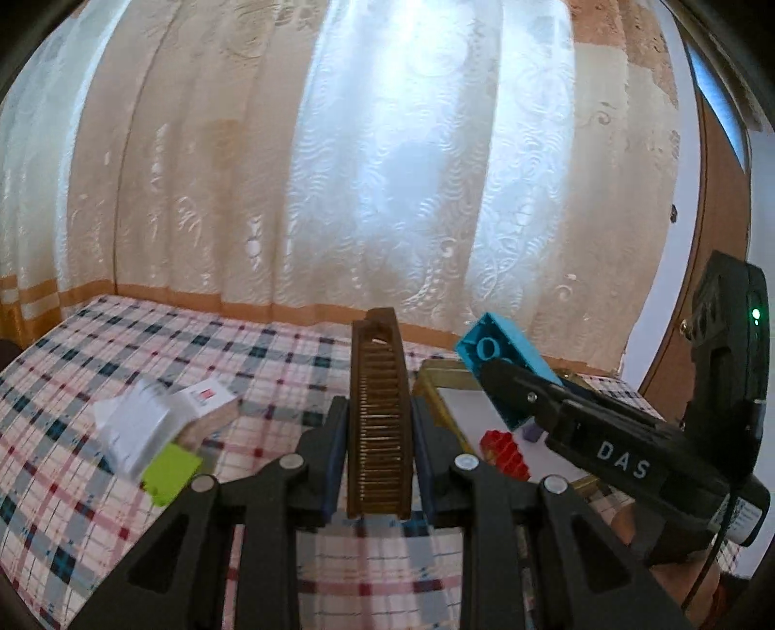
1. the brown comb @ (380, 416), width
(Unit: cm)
2.3
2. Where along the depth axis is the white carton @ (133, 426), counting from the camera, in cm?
15.1
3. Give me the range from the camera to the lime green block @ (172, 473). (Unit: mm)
144
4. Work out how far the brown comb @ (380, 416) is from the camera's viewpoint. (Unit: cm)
10.9
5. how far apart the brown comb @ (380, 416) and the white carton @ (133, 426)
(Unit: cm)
18.6
